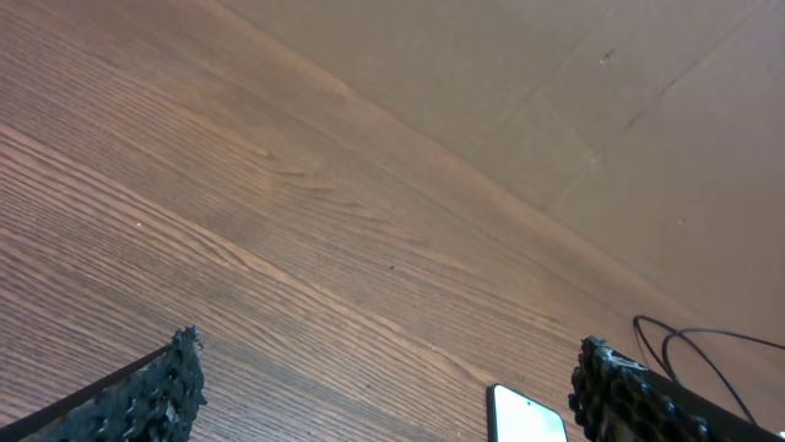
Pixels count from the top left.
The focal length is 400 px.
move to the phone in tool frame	right 10.1 cm, down 20.6 cm, forward 14.0 cm
